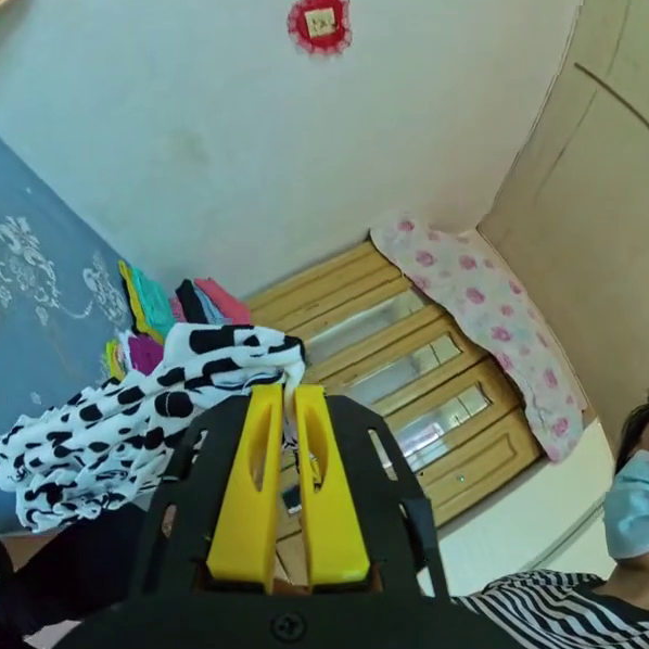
Measured from the camera, pixel x=123, y=232 sits behind pixel x=118, y=168 by 0.23 metres.
The distance from the camera to pixel x=526, y=532 is 1.35 metres.
Between pixel x=50, y=399 and pixel x=444, y=354, the one lying at greater depth is pixel x=444, y=354.
